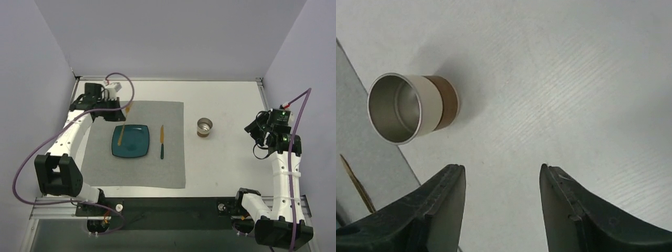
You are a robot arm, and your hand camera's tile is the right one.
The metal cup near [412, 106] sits 40.8 cm from the camera.
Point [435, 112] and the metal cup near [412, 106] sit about 7.0 cm from each other.
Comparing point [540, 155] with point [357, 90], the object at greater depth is point [357, 90].
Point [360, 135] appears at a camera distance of 48.5 cm.
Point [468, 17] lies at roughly 37.7 cm from the camera.
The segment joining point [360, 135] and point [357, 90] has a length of 6.8 cm.
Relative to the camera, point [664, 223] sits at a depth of 32.2 cm.
